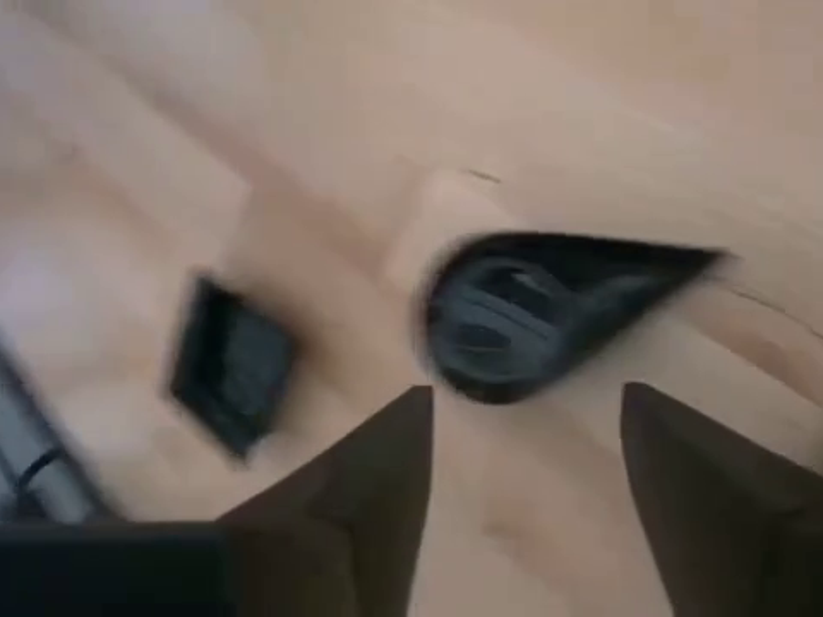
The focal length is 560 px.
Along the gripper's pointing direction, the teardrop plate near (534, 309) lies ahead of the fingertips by 3 cm.
